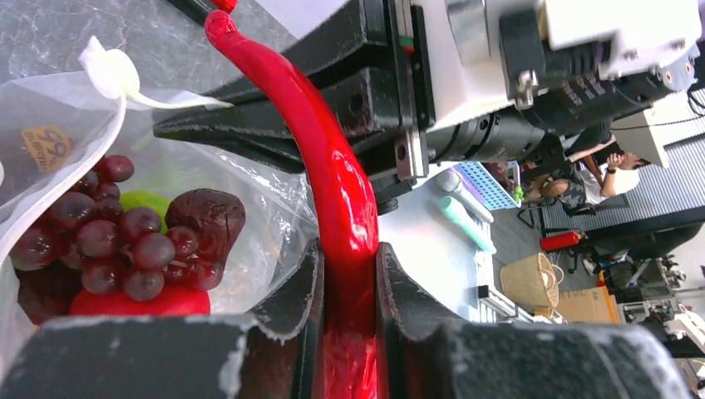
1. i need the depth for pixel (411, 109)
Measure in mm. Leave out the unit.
134
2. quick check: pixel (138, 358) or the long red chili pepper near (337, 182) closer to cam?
pixel (138, 358)
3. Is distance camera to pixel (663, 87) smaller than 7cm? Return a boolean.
False
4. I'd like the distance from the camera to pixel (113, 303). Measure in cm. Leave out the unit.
19.9
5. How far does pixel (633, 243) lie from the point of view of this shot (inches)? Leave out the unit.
144.2
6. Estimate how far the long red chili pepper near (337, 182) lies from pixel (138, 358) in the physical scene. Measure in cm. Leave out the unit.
9.2
